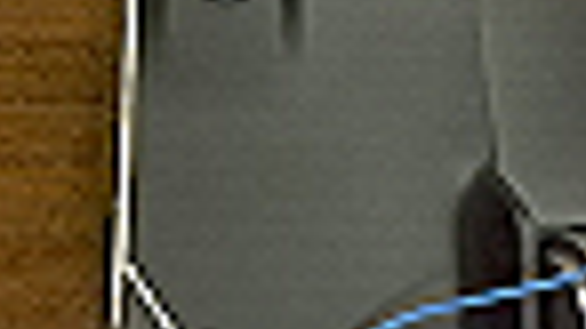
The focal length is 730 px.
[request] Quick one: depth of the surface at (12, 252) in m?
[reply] Approx. 0.713 m.
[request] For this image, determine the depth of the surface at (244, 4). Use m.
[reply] Approx. 0.466 m.
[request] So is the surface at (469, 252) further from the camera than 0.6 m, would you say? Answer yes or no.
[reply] No.
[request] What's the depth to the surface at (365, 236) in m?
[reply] Approx. 0.437 m.
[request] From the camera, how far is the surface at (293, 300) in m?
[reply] Approx. 0.423 m.
